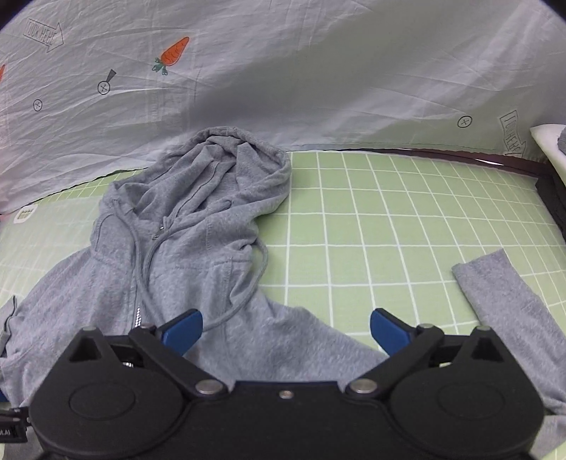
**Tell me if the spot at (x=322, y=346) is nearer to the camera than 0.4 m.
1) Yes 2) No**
1

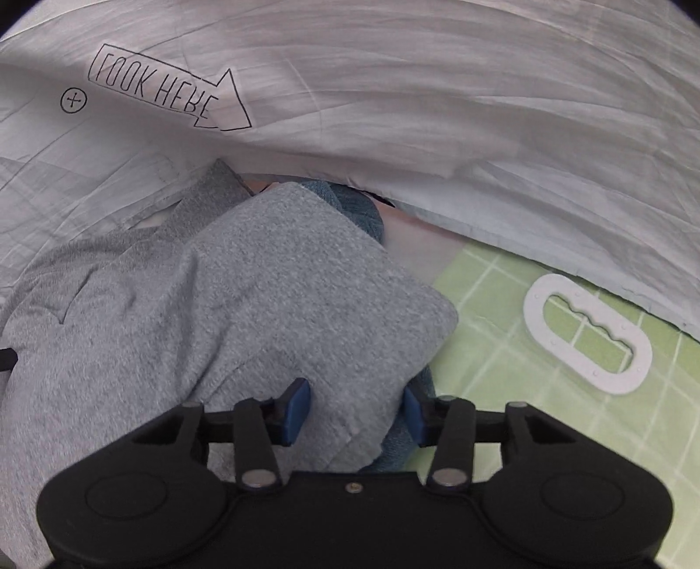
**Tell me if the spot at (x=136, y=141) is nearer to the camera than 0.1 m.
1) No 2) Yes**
1

